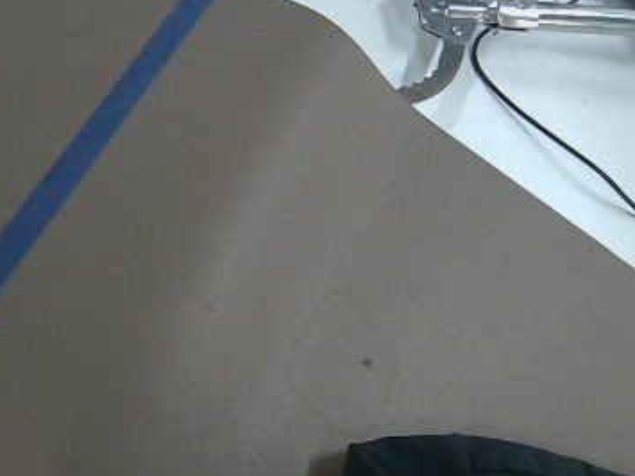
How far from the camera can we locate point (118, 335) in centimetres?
25.1

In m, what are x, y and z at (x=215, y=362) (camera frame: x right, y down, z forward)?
(-0.033, 0.040, 0.263)

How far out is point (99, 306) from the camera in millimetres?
252

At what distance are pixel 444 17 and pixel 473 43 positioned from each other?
0.043 m

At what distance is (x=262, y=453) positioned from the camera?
25.8 centimetres

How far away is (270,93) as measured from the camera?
31.7 centimetres

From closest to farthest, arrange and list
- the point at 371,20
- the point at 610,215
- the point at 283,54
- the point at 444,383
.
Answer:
the point at 444,383 → the point at 283,54 → the point at 371,20 → the point at 610,215

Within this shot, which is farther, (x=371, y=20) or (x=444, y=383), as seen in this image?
(x=371, y=20)

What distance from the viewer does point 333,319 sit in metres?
0.291

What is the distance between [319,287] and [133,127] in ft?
0.279

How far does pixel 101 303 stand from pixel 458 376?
0.437ft

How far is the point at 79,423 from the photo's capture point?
23.5cm

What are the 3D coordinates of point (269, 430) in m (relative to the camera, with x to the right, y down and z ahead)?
(-0.015, 0.061, 0.262)

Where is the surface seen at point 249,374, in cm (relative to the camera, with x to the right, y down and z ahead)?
(-2.2, 4.4, 26.7)

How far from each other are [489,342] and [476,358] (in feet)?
0.033

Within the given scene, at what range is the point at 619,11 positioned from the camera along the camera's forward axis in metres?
0.579

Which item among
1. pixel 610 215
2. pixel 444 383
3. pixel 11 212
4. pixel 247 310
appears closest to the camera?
pixel 11 212

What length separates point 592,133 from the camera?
0.580 meters

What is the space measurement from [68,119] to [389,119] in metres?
0.132

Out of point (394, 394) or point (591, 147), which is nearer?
point (394, 394)

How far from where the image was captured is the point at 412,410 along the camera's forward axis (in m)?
0.291

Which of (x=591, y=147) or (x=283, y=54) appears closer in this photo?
(x=283, y=54)

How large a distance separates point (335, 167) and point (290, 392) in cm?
9.3
